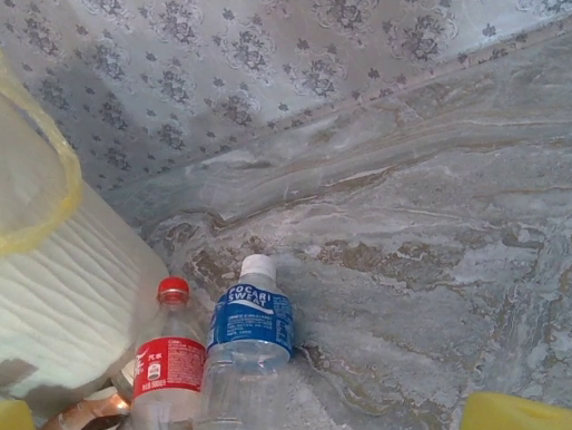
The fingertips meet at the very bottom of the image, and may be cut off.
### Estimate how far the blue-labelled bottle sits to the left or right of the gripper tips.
right by 0.5 centimetres

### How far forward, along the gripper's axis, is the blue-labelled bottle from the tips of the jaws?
~18.6 centimetres

